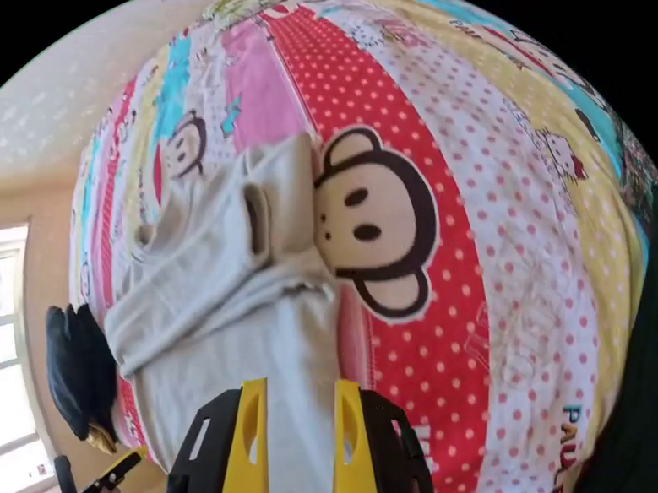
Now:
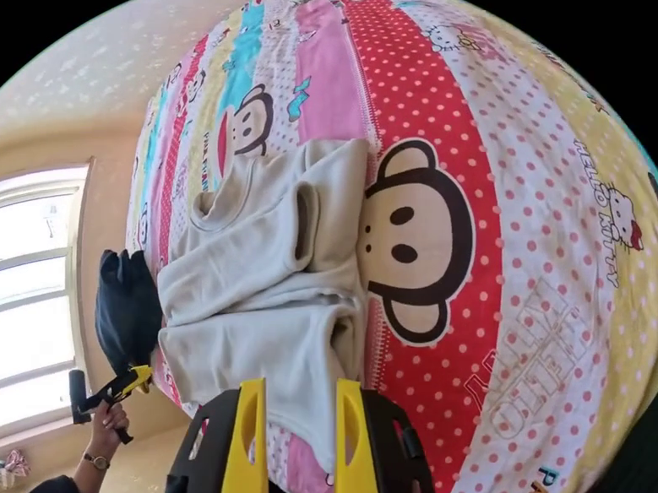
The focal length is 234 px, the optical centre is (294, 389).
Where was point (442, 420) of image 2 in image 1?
[451, 392]
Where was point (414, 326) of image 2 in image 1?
[395, 302]
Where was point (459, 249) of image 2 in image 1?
[422, 216]
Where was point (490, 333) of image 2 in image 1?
[476, 289]
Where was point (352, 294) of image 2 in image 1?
[321, 281]
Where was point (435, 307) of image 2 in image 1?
[412, 278]
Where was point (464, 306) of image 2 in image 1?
[442, 269]
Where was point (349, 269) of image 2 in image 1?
[312, 257]
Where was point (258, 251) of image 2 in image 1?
[208, 267]
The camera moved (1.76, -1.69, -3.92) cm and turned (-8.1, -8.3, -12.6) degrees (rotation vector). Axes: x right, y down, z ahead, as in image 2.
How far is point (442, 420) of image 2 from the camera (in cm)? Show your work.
In image 1: (451, 392)
Lens distortion: too large to triangulate
Depth ≈ 19.3 cm
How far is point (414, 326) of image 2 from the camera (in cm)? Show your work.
In image 1: (395, 302)
Lens distortion: too large to triangulate
Depth ≈ 19.5 cm
